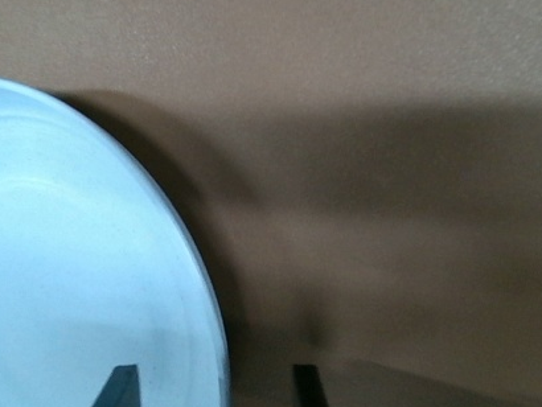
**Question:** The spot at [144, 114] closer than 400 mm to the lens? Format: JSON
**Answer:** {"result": true}

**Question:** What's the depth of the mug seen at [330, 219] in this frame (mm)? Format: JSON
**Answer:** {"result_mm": null}

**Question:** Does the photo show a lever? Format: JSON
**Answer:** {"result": false}

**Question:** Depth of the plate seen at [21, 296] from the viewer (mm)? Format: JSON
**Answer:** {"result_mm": 212}

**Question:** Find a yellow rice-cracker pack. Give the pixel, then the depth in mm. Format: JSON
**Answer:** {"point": null, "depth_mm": null}

